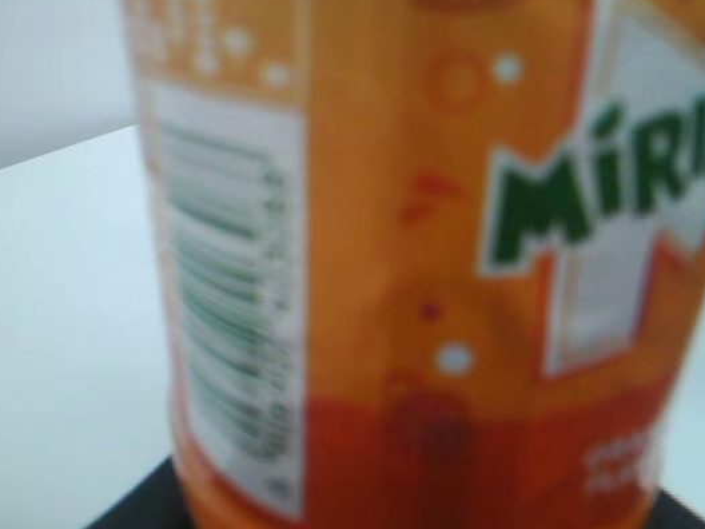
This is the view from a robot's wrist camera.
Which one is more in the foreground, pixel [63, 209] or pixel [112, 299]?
Pixel [112, 299].
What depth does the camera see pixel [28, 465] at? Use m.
Approx. 0.220 m.
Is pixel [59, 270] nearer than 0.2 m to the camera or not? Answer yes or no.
No.
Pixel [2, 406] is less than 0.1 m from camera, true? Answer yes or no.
No.
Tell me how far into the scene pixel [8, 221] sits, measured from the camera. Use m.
Approx. 0.352 m.
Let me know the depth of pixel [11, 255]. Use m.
Approx. 0.325 m.
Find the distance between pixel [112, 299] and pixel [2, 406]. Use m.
Approx. 0.077 m.
